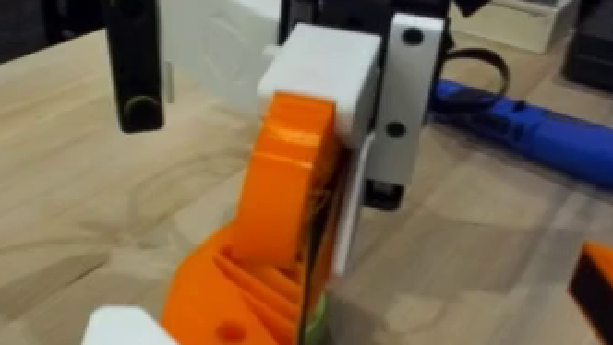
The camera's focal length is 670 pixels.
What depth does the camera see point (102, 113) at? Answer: approx. 23.3in
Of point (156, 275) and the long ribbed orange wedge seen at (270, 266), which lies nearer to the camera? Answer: the long ribbed orange wedge seen at (270, 266)
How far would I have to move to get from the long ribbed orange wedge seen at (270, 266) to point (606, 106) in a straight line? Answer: approx. 25.5in
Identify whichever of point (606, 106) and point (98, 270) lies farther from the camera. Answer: point (606, 106)
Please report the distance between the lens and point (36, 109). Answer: approx. 23.1in
